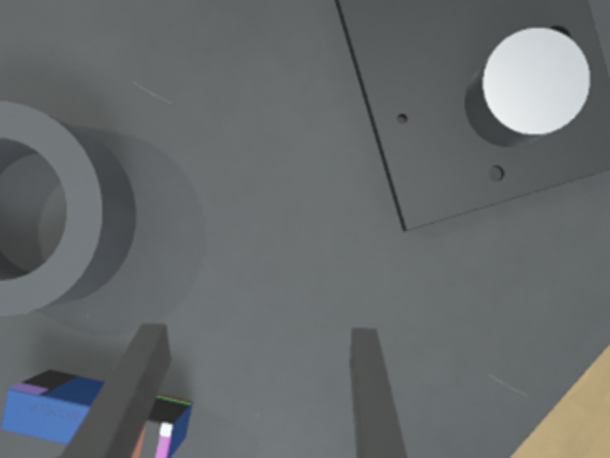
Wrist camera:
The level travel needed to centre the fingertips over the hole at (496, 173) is 0.13 m.
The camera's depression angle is 87°.
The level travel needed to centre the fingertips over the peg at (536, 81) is 0.16 m.
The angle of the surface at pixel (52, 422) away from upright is 90°.
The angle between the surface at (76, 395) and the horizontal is 89°.
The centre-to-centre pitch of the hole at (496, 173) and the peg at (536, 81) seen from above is 0.04 m.
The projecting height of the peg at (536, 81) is 0.04 m.
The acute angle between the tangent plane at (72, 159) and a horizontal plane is 0°.
